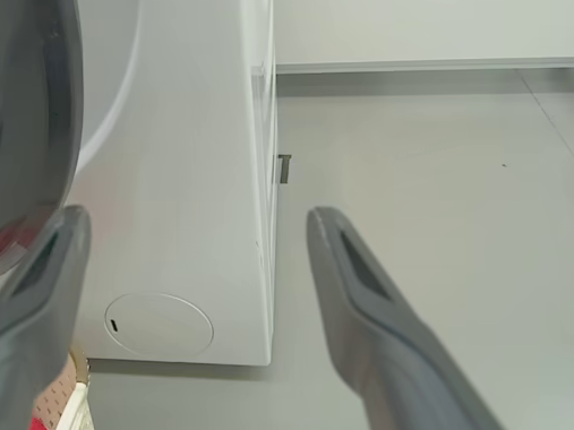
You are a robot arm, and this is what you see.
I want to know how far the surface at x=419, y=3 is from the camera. Approximately 37.7 inches.
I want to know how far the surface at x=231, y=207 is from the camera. Approximately 17.5 inches.
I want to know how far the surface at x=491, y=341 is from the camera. Approximately 26.2 inches.
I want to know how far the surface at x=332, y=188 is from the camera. Approximately 34.3 inches.
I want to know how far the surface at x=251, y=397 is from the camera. Approximately 23.1 inches.
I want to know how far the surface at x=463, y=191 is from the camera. Approximately 34.2 inches.
